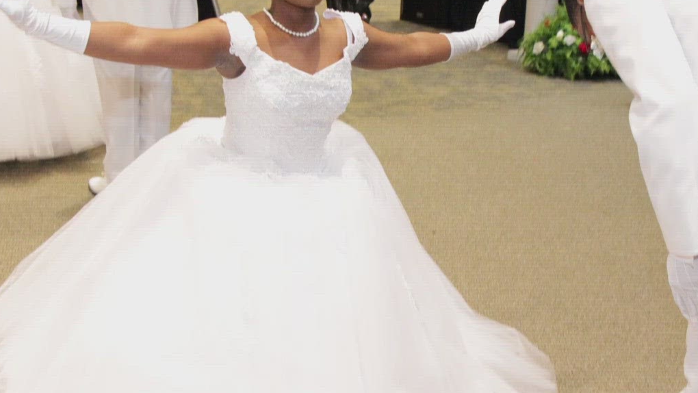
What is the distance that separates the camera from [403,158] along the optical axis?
223 inches

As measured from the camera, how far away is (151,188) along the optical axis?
2993 millimetres

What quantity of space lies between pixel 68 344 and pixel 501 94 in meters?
4.70

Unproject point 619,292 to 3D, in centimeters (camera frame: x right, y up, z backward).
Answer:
(98, -35, -405)

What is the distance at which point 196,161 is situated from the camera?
2.99m

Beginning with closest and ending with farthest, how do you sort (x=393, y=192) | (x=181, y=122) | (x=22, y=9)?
1. (x=22, y=9)
2. (x=393, y=192)
3. (x=181, y=122)

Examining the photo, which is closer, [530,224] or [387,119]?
[530,224]

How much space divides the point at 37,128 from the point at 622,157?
2940 mm

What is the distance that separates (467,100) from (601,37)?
4714mm

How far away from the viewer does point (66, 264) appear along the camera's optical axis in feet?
10.1

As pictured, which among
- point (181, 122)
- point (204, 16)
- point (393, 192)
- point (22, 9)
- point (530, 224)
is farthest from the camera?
point (204, 16)

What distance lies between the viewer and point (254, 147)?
117 inches

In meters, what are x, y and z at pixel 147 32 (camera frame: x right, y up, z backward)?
(-0.52, 0.42, -2.84)

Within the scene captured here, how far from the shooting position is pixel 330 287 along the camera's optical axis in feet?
9.06

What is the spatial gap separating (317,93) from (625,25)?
101 centimetres

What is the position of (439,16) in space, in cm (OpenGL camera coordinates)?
(75, 149, -909)

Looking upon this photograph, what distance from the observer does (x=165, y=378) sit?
2.71 m

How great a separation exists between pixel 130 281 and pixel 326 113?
0.67m

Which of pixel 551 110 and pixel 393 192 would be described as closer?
pixel 393 192

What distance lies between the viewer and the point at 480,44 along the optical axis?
10.7 feet

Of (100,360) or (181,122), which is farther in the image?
(181,122)

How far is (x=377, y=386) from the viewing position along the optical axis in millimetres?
2713

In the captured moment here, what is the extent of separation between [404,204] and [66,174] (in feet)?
5.27
